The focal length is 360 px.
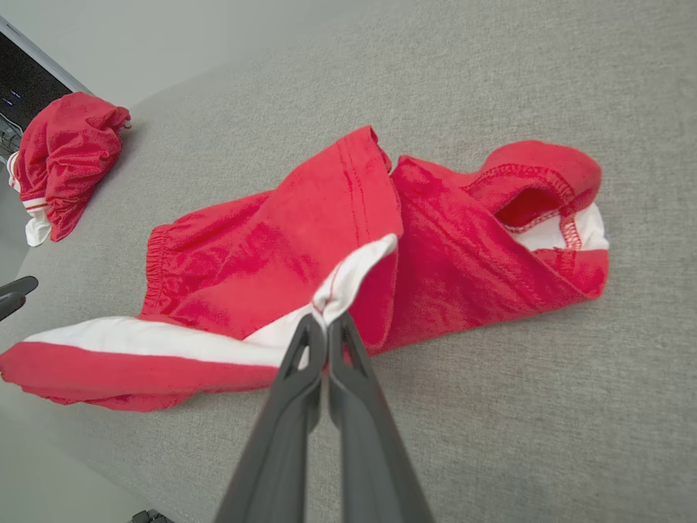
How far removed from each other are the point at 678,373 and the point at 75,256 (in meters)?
0.51

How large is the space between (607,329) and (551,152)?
76 millimetres

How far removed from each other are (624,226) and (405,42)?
21.8 centimetres

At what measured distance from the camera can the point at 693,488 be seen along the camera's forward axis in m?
0.12

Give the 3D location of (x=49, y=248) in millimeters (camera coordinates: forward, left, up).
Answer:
(442, 398, 19)

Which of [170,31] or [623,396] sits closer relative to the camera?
[623,396]

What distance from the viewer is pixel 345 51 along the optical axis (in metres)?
0.33

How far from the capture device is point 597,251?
0.15 m

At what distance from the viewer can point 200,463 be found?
0.20 m

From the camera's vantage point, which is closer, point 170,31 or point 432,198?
point 432,198

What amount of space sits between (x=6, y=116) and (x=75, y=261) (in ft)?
5.99

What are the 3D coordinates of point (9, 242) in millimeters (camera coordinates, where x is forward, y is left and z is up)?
(1524, 1577, 96)

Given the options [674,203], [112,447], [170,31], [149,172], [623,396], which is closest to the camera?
[623,396]

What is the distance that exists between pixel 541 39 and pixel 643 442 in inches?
9.12

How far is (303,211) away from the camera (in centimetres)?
15.8

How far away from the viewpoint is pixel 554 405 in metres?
0.15

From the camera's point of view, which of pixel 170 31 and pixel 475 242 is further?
pixel 170 31

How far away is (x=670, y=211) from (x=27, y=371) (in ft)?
1.10

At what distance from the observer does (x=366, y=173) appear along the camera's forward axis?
5.96 inches

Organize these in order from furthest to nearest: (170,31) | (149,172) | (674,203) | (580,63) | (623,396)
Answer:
(170,31), (149,172), (580,63), (674,203), (623,396)

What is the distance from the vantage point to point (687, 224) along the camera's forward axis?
0.518 feet

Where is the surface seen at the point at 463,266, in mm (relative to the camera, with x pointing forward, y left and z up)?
(155, -48, -2)

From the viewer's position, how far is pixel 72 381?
17.2 cm
